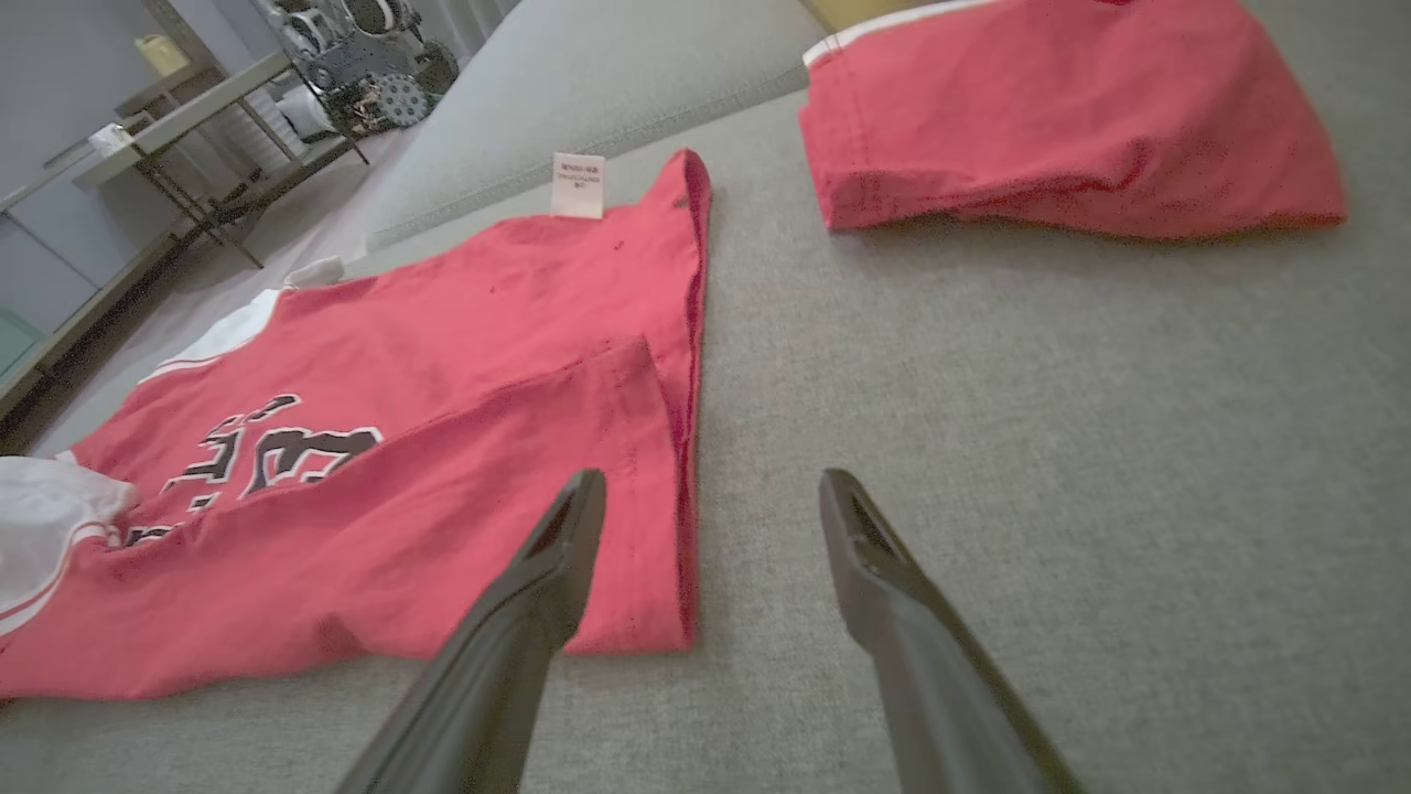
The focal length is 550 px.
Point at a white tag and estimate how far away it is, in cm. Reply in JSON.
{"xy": [580, 169], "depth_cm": 28.0}
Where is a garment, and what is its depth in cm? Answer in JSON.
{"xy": [389, 461], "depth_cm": 18.9}
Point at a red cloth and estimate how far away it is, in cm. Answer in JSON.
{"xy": [1099, 117], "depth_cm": 15.9}
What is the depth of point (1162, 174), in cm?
14.8
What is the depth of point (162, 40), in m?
2.08
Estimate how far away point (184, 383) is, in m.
0.33
